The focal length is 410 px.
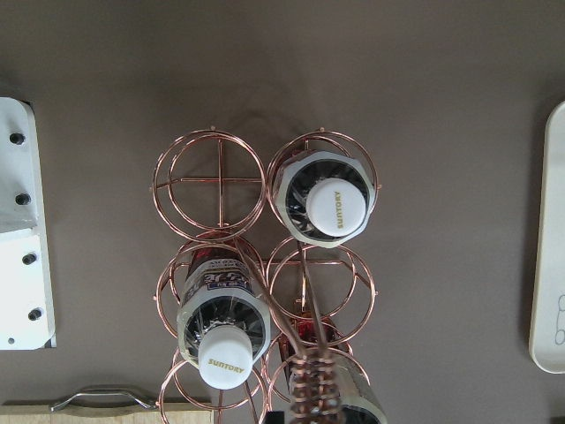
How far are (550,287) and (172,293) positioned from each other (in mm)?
417

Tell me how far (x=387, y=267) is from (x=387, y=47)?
0.228m

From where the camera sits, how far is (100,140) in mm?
415

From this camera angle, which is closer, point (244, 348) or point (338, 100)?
point (244, 348)

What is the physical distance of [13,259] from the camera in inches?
16.13

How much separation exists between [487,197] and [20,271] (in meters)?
0.490

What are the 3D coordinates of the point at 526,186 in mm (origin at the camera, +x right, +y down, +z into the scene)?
(261, -30, 440)

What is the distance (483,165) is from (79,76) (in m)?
0.423

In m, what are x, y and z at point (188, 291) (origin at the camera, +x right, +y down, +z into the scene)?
(-0.070, 0.057, 0.304)

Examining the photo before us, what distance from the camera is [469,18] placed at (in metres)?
0.412

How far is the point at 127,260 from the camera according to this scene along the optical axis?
43.5 centimetres

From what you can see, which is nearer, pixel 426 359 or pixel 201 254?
pixel 201 254

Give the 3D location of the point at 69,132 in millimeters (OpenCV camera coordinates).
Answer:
(-215, -83, 413)

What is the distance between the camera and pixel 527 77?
423mm

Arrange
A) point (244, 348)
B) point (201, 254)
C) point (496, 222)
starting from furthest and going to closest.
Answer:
1. point (496, 222)
2. point (201, 254)
3. point (244, 348)

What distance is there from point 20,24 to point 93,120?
0.112m

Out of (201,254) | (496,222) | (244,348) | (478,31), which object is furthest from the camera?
(496,222)

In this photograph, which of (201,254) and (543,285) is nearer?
(201,254)

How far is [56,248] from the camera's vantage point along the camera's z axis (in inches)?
16.90

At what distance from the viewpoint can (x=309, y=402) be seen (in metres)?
0.193

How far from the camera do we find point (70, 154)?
1.364 ft

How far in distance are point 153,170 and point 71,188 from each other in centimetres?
8.6

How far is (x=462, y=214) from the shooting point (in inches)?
17.39
